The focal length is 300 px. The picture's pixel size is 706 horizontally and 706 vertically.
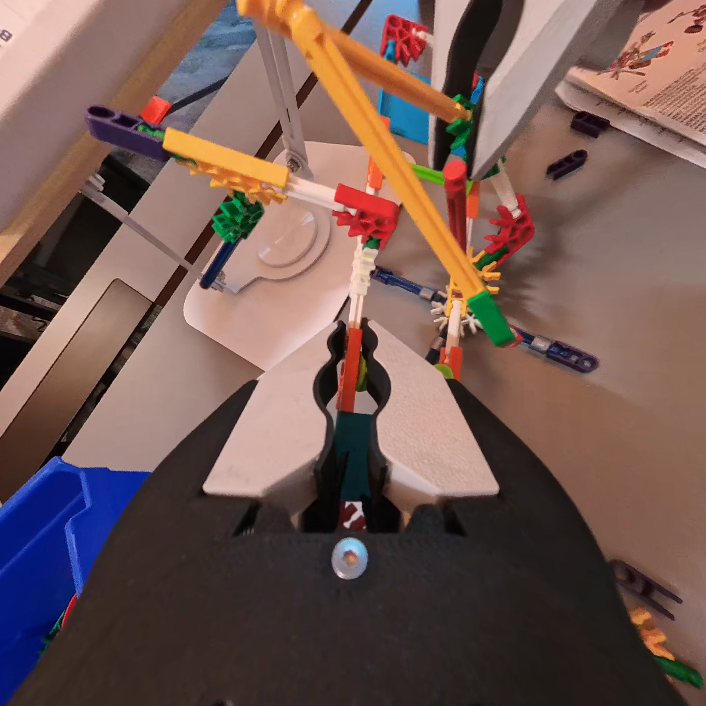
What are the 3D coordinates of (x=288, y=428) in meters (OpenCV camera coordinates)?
(-0.017, 0.020, 0.078)

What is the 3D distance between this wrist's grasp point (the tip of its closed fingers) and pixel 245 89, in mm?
446

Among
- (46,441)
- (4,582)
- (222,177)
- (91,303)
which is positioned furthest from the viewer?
(91,303)

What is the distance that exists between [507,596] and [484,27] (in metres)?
0.17

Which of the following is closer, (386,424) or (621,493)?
(386,424)

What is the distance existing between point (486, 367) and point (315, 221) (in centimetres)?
19.0

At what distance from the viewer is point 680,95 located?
0.18 m

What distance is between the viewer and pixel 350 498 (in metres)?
0.12

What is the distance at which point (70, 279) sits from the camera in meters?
0.98

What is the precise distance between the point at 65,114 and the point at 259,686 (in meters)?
0.17

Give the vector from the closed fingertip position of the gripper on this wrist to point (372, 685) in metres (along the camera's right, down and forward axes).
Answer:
(0.002, 0.057, -0.114)

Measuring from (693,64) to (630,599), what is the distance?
1.017 feet

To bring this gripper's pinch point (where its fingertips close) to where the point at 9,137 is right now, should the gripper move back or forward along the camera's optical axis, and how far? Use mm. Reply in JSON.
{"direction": "back", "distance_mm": 56}

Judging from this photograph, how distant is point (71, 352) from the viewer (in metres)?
0.35

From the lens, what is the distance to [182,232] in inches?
13.61

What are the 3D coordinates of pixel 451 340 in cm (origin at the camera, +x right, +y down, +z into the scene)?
(4.9, -0.6, 14.8)

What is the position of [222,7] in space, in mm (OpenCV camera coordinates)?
(-59, -155, 133)

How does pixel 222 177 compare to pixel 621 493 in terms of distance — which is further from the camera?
pixel 621 493

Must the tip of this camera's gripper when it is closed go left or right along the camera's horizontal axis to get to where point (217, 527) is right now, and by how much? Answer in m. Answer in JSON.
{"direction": "left", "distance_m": 0.026}

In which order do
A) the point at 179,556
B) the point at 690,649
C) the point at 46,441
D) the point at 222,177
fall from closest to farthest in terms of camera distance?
1. the point at 179,556
2. the point at 222,177
3. the point at 690,649
4. the point at 46,441

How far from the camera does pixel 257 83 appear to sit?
1.289 ft

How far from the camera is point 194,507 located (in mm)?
60

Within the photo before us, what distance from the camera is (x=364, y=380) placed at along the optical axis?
0.13 m

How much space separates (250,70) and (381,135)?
1.657 feet

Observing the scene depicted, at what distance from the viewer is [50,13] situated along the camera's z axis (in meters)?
0.09

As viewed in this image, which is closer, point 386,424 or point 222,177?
point 386,424

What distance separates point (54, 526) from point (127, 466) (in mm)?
99
